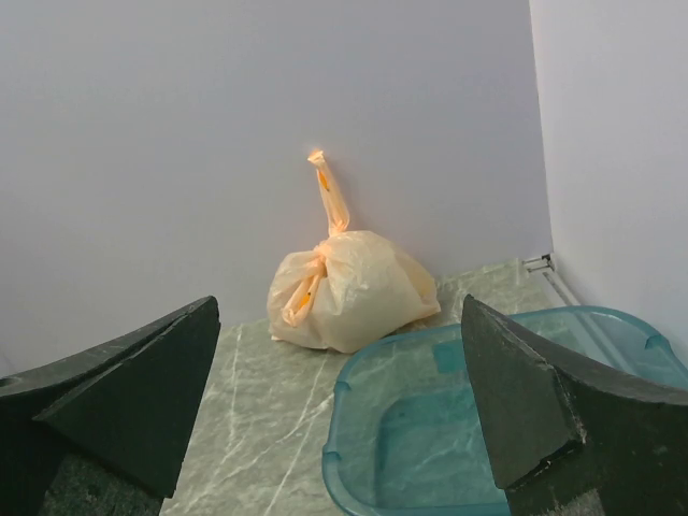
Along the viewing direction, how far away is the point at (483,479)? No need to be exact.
18 in
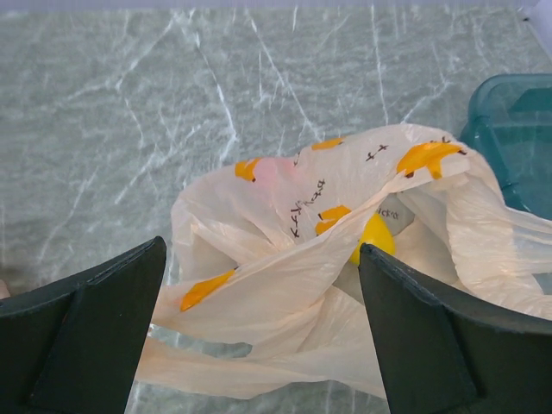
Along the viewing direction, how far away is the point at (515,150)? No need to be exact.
21 in
